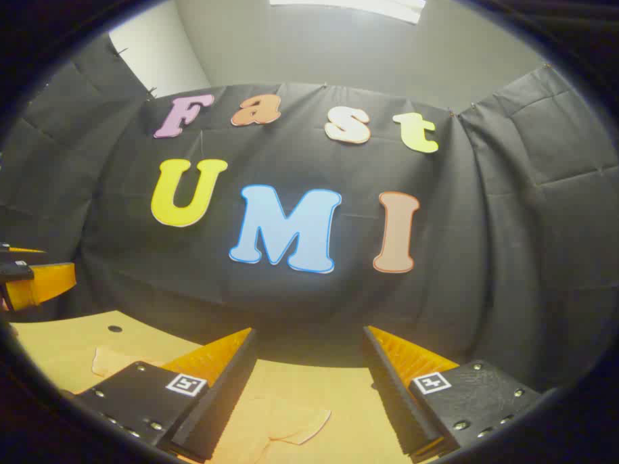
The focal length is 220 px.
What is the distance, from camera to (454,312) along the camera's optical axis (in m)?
0.611

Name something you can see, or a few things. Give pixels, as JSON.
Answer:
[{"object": "shirt", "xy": [112, 360]}, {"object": "table", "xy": [72, 339]}]

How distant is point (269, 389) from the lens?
1.257ft

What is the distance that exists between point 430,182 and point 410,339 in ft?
2.162

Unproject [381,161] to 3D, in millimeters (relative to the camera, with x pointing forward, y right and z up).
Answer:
(725, 265, 292)

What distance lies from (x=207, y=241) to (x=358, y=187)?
1.751 ft

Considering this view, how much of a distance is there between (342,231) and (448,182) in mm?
507

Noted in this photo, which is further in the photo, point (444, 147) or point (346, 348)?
point (444, 147)

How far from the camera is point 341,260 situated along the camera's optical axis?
0.643 metres

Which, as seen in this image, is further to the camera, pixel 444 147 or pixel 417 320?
pixel 444 147

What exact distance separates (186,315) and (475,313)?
1.063 meters

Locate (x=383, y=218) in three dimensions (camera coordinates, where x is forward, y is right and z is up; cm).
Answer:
(67.6, 24.0, 4.9)

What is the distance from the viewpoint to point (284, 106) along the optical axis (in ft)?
2.630

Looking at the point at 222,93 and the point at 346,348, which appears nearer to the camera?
the point at 346,348

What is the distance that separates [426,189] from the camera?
0.707 m

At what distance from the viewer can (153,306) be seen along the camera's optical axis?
22.23 inches

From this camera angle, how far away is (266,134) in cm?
75.5

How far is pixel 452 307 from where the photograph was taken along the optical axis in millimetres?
615
